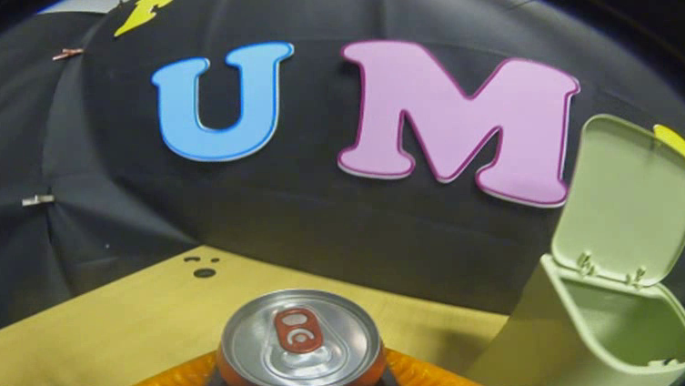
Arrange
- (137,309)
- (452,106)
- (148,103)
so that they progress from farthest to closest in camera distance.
(148,103)
(137,309)
(452,106)

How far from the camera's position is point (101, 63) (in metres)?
0.53

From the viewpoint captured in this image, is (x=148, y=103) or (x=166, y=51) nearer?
(x=166, y=51)

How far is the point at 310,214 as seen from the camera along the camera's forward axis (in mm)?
575

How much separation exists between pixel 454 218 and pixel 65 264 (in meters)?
1.01

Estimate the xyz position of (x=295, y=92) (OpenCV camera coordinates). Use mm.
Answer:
(-74, -200, 466)

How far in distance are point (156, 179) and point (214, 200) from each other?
20.3cm

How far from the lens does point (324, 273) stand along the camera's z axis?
2.226ft

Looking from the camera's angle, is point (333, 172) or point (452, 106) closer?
point (452, 106)

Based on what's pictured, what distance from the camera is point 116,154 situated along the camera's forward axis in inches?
25.51

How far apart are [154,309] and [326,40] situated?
27.07 inches

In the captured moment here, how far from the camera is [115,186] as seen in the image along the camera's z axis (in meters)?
0.67

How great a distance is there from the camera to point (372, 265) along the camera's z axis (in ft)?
1.94

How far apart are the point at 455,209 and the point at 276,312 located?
0.42 m

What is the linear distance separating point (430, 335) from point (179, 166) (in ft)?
2.34

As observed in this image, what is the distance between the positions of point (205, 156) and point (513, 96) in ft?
1.94

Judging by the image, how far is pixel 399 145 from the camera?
44.9 centimetres

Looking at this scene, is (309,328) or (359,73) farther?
(359,73)

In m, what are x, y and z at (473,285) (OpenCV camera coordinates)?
(0.280, 0.200, 0.525)

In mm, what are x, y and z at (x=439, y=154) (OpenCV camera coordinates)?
(153, -73, 432)

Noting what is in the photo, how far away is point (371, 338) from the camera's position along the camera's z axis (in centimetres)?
9.5

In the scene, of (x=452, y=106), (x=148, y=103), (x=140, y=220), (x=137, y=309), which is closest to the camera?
(x=452, y=106)

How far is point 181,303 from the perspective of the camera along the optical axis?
0.52 meters
